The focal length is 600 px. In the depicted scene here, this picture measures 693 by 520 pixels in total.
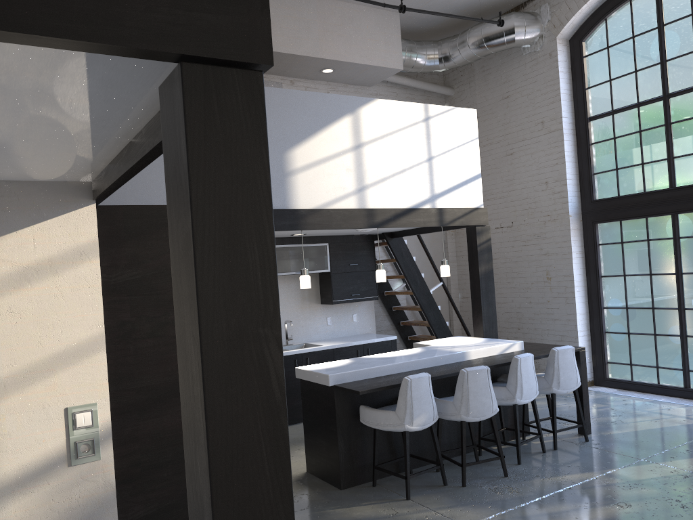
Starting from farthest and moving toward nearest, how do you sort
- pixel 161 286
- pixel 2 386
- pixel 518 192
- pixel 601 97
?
pixel 518 192 → pixel 601 97 → pixel 161 286 → pixel 2 386

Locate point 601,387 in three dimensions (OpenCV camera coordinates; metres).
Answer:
(3.42, 1.59, 8.06)

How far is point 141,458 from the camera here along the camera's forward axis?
285 centimetres

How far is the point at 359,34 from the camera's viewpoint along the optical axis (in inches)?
323

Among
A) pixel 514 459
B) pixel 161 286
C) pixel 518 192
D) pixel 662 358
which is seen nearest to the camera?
pixel 161 286

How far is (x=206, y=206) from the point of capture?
1.08 meters

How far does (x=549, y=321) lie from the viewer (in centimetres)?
846

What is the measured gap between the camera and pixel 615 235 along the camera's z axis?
25.8ft

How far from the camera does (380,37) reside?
8385mm

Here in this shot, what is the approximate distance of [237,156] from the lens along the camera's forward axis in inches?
43.9

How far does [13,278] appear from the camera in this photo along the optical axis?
2.53 meters

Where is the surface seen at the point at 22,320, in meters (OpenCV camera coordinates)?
(-1.37, 0.22, 2.54)

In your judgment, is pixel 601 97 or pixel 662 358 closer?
pixel 662 358

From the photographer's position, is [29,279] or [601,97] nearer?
[29,279]

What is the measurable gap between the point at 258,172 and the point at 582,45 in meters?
8.18

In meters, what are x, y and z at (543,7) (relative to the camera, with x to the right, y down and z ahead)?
(2.69, -3.58, 8.19)

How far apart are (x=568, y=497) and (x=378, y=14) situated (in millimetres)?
6666

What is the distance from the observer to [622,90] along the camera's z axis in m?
7.65

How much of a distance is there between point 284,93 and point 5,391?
3.74 metres

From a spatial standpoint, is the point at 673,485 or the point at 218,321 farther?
the point at 673,485

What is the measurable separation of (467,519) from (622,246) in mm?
4933

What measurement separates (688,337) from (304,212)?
16.1 ft

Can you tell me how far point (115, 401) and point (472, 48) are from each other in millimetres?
7498
